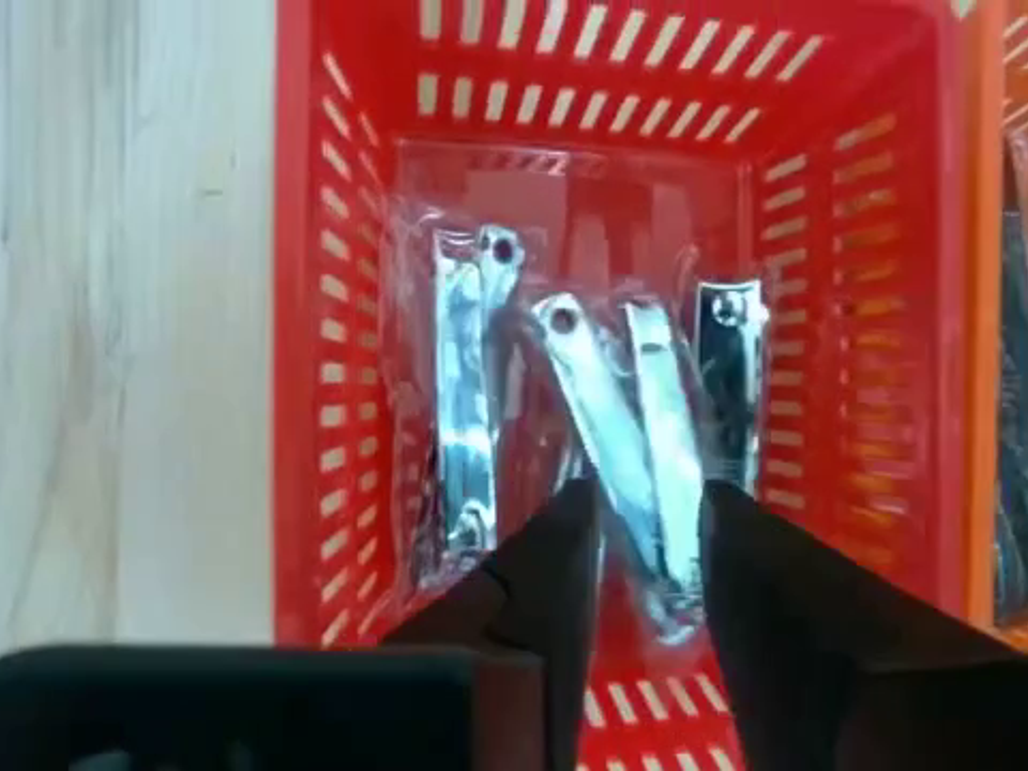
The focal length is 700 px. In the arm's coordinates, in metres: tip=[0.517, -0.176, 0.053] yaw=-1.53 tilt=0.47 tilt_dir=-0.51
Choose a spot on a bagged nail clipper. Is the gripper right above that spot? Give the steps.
Bagged nail clipper: at (652, 482)
Spot straight below the gripper: (570, 476)
Offset right in the picture ≈ 0.015 m
Offset up in the picture ≈ -0.001 m
Picture right, in the arm's axes = (cos(yaw), sin(yaw)) = (cos(-1.53), sin(-1.53)) = (0.041, -0.999)
Picture up, in the arm's axes = (-sin(yaw), cos(yaw)) = (0.999, 0.041)
Move = offset right · picture right + offset up · picture up = 0.015 · (0.041, -0.999) + (-0.001) · (0.999, 0.041) = (0.000, -0.015) m
New position = tip + move = (0.517, -0.176) + (0.000, -0.015) = (0.517, -0.191) m
Distance to move = √(0.000² + (-0.015)²) = 0.015 m
Lined up (within 0.02 m)? 0.015 < 0.02, so yes
